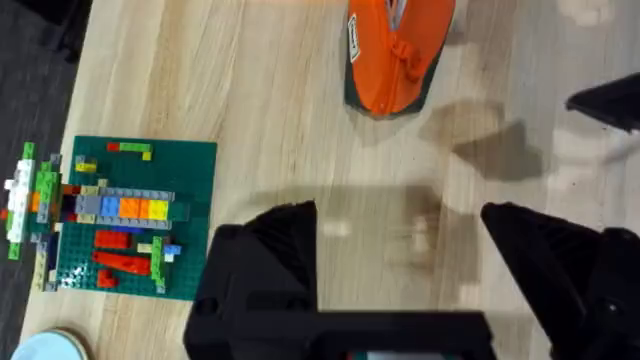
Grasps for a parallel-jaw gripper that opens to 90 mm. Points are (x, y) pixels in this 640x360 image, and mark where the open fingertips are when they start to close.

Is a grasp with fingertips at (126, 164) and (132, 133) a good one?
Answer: Yes

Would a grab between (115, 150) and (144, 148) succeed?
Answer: No

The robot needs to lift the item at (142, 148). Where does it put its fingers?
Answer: [[129, 164], [137, 134]]

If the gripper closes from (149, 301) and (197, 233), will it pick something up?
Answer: Yes

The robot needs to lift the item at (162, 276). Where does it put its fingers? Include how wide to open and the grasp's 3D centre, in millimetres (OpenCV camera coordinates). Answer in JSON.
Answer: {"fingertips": [[143, 262], [201, 248]], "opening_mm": 62, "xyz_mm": [-144, 71, 363]}

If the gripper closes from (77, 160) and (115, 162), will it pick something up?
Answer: Yes

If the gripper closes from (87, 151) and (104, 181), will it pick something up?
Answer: Yes

